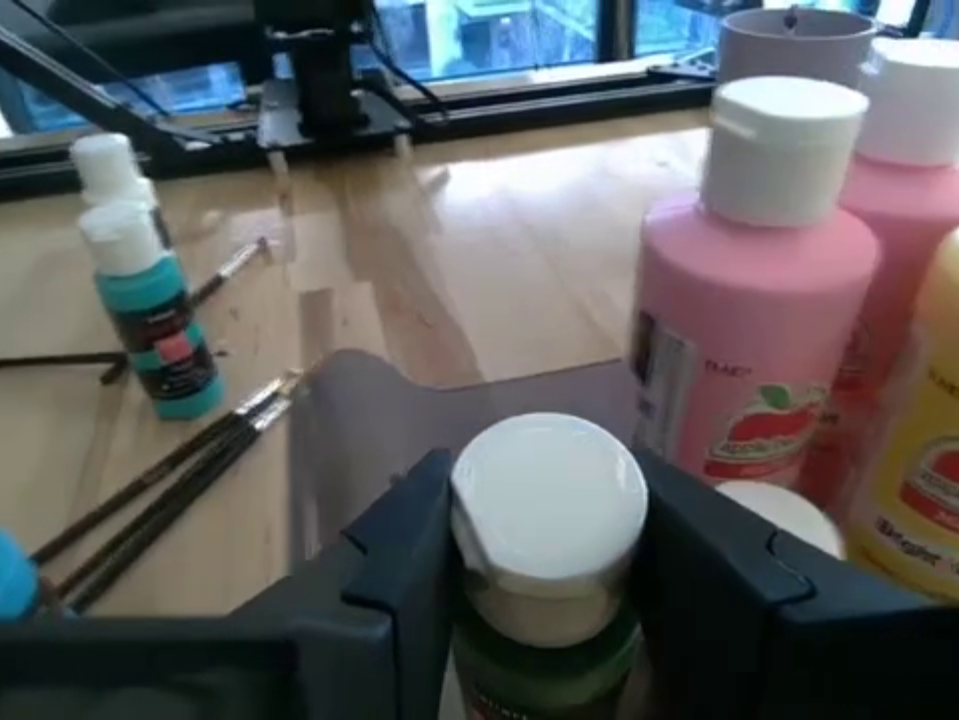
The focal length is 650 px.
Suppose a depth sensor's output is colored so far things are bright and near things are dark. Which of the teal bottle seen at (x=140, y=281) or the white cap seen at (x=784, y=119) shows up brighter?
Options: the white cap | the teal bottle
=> the teal bottle
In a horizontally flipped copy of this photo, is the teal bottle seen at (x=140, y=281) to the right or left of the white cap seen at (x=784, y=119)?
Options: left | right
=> right
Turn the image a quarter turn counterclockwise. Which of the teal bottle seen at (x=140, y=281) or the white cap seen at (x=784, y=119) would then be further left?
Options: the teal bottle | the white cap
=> the white cap
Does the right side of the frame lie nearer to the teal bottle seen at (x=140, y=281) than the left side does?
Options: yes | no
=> no
